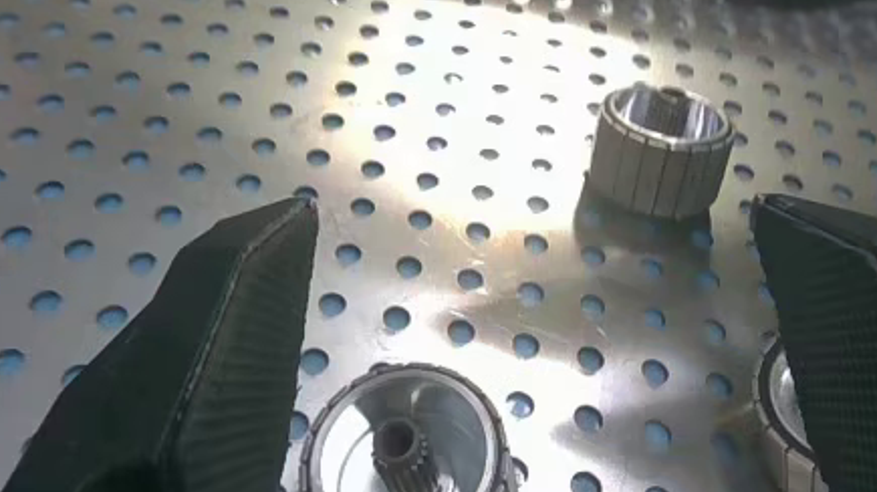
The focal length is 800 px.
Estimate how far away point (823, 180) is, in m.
0.23
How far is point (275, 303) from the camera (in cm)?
8.7
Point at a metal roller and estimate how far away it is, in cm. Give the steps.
Position in the image: (664, 144)
Endpoints: (595, 138), (727, 164)
Size in pixels = √((727 - 595)² + (164 - 138)²) = 135 px
Real size ≈ 3.4 cm
Depth = focal length · real size / size in pixels = 800 · 3.4 / 135 = 20.1 cm
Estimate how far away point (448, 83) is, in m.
0.25
